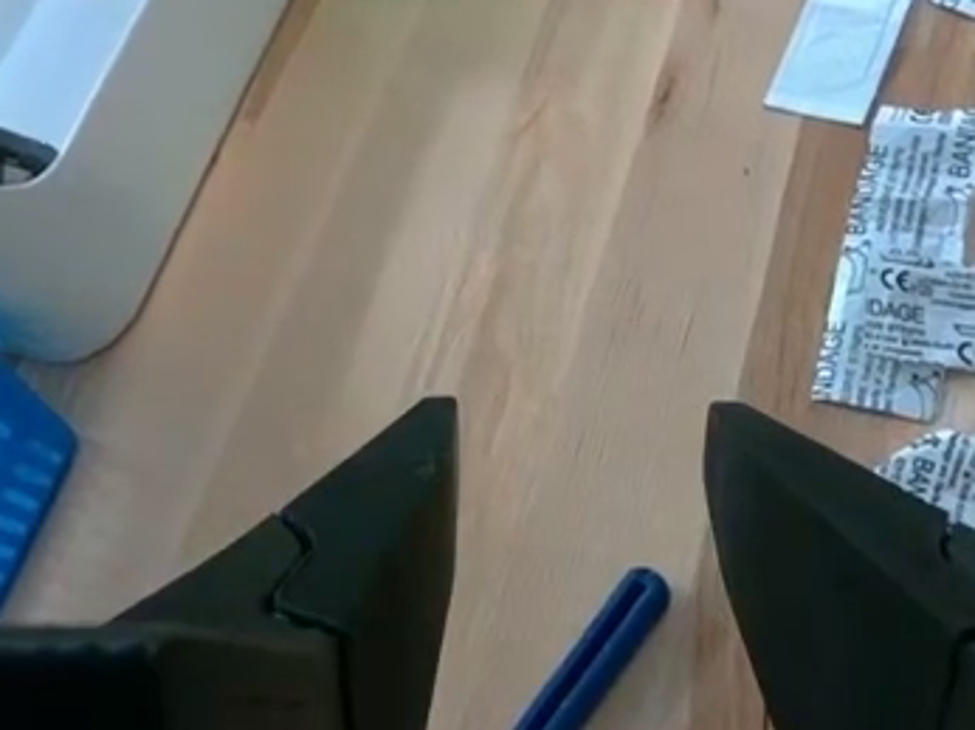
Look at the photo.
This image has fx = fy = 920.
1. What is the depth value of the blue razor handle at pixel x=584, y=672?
~20.1 centimeters
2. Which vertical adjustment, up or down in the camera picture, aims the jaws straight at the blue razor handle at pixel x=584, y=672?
down
